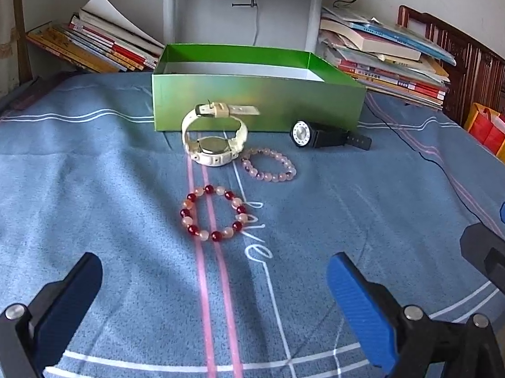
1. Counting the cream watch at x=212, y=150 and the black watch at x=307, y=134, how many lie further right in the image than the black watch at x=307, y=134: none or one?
none
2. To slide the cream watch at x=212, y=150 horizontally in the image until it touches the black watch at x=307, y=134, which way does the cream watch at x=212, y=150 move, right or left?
right
